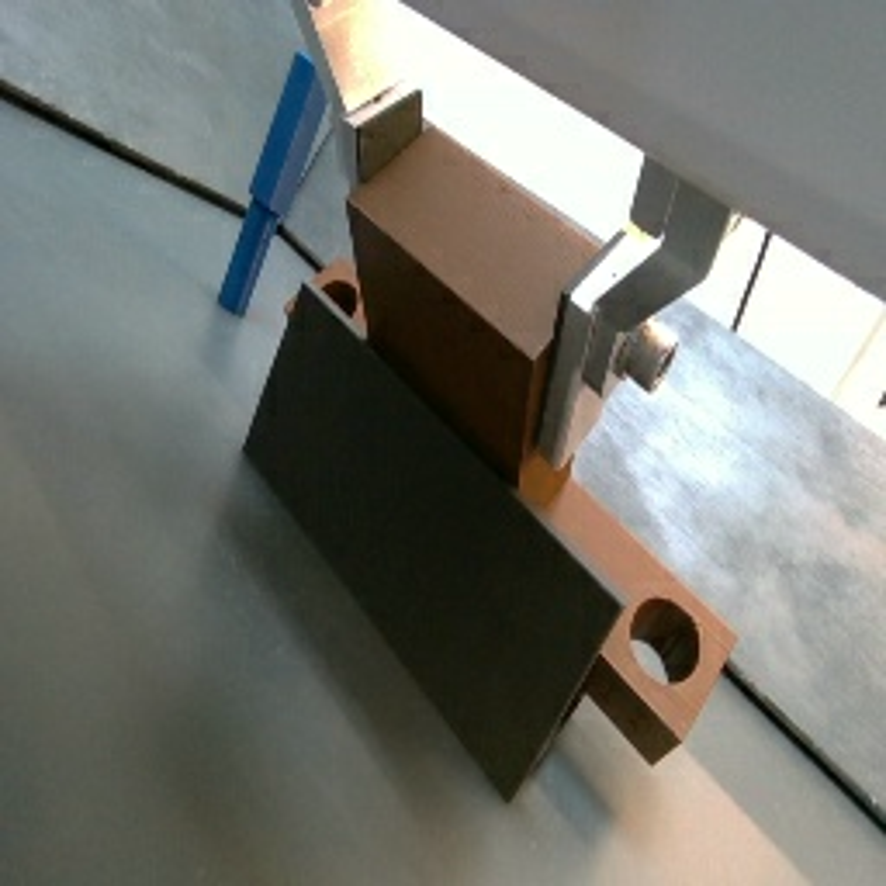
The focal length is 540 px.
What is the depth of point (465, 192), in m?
0.132
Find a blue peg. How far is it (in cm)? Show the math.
Pixel: (278, 174)
Edges: (253, 178), (295, 192)
Span in the image = sqrt((295 - 253)^2 + (192 - 178)^2) = 44 px
Actual span: about 2.1 cm
Distance = focal length * actual span / span in the image = 540 * 2.1 / 44 = 25.8 cm
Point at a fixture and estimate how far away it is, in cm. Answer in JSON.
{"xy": [417, 572], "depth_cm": 14.9}
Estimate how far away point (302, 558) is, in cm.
16.0
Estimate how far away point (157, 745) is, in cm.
9.4
